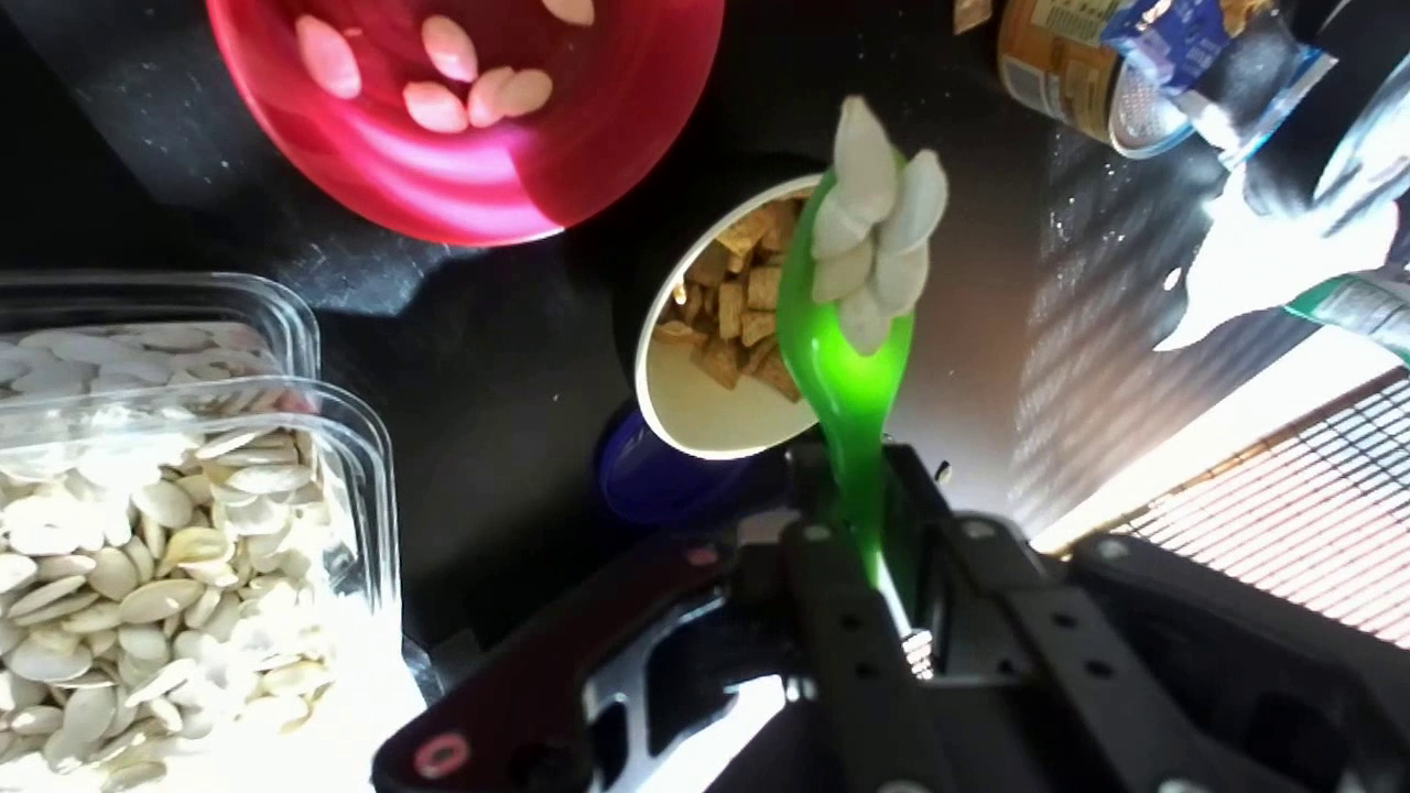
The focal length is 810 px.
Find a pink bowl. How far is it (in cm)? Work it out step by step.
Pixel: (425, 187)
Opposite edges: (258, 123), (685, 123)
Span in the image = 685 - 258 = 427 px
Physical span ≈ 10.8 cm
Depth = focal length · physical span / span in the image = 810 · 10.8 / 427 = 20.5 cm
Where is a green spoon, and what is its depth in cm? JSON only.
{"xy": [849, 382], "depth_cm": 15.7}
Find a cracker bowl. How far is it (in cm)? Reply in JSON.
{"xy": [715, 434], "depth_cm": 30.5}
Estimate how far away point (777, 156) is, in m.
0.262
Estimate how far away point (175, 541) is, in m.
0.241
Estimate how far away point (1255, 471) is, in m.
1.112
